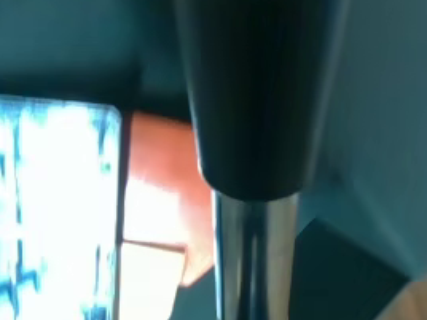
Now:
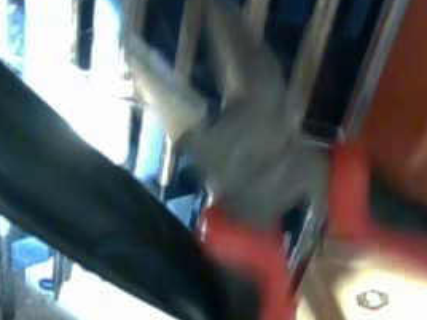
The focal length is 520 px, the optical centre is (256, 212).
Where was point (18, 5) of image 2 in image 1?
out of view
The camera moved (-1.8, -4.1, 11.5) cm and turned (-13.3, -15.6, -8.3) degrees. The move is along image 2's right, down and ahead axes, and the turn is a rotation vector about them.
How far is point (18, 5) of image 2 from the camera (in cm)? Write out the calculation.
In image 1: out of view, so can't triangulate
Depth ≈ 8.5 cm
